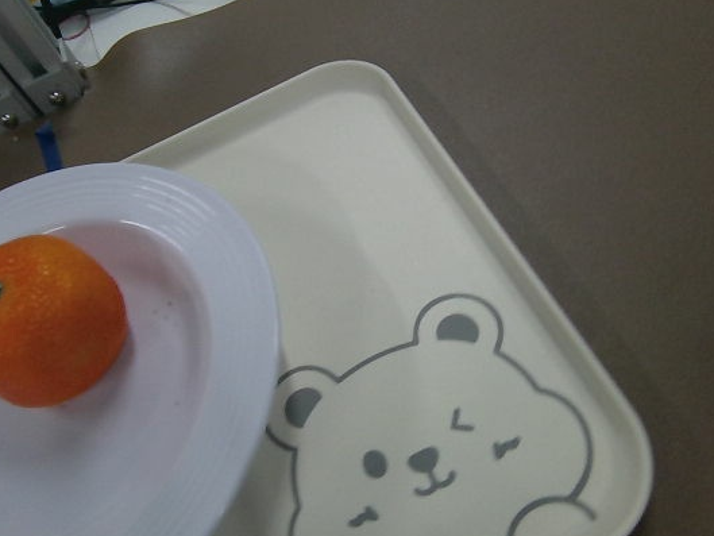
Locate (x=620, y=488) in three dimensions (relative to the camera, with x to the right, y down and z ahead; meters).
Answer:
(0.095, 0.079, 0.226)

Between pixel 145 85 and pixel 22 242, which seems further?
pixel 145 85

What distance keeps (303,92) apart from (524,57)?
0.12 metres

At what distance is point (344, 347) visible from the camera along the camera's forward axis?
0.27m

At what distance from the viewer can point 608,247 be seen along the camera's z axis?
0.28 metres

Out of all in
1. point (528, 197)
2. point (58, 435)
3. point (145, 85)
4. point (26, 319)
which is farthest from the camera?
point (145, 85)

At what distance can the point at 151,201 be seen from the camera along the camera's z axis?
28.6 centimetres

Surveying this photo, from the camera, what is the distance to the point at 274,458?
0.24 metres

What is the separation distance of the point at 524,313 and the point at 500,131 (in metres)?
0.10

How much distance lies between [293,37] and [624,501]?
0.29 meters

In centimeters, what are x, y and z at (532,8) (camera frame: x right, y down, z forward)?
(9.8, -14.6, 35.8)

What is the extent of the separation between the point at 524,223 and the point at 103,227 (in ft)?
0.64

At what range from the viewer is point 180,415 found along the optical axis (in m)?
0.26

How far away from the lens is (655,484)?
0.23m

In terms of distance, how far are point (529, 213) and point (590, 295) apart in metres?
0.05

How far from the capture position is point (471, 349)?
26.1 cm

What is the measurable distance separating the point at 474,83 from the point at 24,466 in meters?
0.28

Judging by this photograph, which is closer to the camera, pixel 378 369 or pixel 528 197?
pixel 378 369

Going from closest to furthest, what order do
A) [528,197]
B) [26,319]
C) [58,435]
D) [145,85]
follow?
1. [26,319]
2. [58,435]
3. [528,197]
4. [145,85]

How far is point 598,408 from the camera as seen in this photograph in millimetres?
242

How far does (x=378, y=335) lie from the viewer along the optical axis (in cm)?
26.8

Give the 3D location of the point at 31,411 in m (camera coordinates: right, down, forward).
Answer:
(-0.140, 0.062, 0.263)

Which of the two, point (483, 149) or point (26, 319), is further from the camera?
point (483, 149)
